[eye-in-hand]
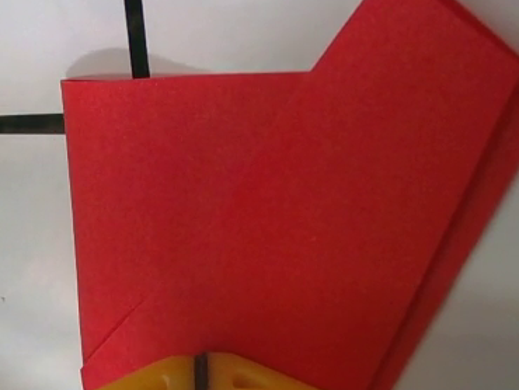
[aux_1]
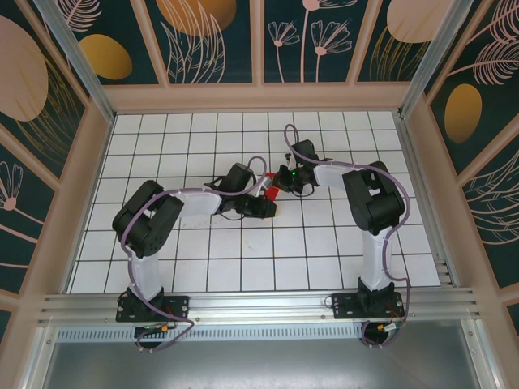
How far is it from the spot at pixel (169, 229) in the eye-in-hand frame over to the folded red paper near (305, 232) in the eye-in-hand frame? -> 0.9 in
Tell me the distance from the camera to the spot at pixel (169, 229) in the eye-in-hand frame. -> 3.5 in
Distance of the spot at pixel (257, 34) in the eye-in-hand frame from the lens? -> 3.0 in
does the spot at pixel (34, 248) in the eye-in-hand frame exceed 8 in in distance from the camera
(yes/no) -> no
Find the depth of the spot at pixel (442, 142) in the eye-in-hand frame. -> 2.6 in
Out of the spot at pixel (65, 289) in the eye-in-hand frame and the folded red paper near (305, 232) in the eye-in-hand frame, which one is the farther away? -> the spot at pixel (65, 289) in the eye-in-hand frame
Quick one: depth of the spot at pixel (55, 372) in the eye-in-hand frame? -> 4.9 in
